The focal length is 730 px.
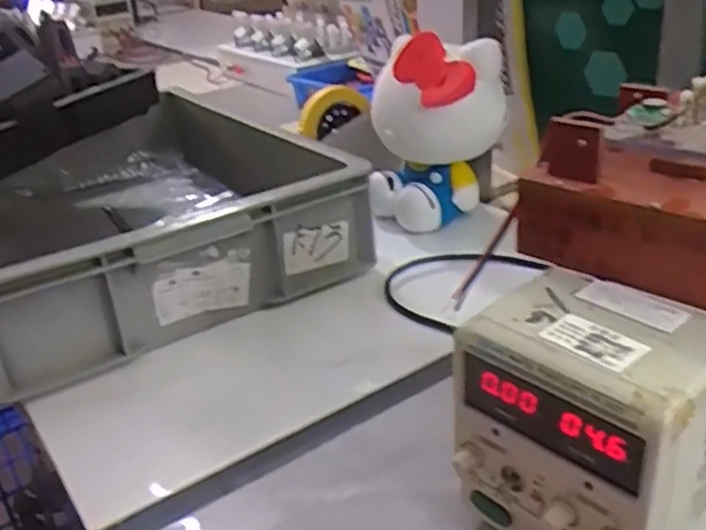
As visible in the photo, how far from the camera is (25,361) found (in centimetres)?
61.3

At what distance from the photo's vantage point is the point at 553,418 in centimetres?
39.0

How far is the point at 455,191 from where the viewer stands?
88.6 centimetres

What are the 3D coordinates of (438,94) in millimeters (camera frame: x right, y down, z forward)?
(96, -192, 820)

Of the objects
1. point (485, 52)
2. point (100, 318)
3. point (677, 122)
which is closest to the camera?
point (677, 122)

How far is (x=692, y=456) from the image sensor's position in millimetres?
373

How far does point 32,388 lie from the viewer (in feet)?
2.052

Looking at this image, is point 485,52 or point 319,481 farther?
point 485,52

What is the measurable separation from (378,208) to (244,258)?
9.79 inches

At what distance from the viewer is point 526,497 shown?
422 mm

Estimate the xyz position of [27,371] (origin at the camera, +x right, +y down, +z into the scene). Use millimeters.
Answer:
(-275, 90, 617)

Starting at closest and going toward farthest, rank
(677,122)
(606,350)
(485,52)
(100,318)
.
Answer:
(606,350) < (677,122) < (100,318) < (485,52)

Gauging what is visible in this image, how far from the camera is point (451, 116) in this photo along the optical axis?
2.727ft

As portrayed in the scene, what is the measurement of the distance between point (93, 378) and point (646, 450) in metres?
0.488

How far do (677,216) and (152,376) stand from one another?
0.477 metres

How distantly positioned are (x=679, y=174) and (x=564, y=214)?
7.6cm

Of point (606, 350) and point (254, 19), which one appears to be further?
point (254, 19)

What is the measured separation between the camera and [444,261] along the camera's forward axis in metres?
0.803

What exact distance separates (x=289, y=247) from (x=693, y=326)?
43.0 cm

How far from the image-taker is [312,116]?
105.9cm

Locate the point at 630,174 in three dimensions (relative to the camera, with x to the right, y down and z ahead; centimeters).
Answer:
(17.2, -5.6, 45.1)

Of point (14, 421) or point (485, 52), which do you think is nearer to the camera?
point (485, 52)

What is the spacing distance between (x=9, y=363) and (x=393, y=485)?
13.26 inches
